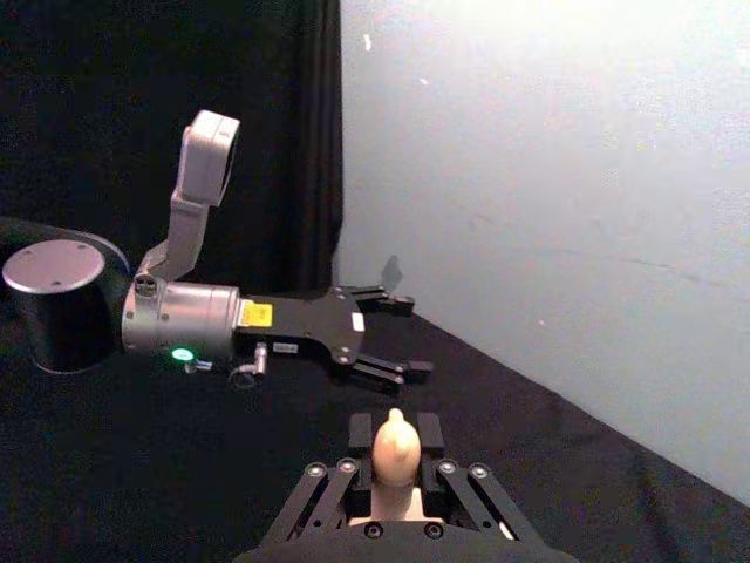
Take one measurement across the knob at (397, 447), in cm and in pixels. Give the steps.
True span ≈ 1.5 cm
Opposite edges: (373, 447), (421, 447)
Apparent span = 421 − 373 = 48 px
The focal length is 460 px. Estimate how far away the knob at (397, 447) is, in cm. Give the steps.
Depth = focal length × true span / apparent span = 460 × 1.5 / 48 = 14.4 cm
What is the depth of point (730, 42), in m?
0.37
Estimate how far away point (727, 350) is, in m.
0.39
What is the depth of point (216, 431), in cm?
43.8
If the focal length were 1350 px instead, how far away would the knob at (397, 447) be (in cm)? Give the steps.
Depth = focal length × true span / apparent span = 1350 × 1.5 / 48 = 42.2 cm
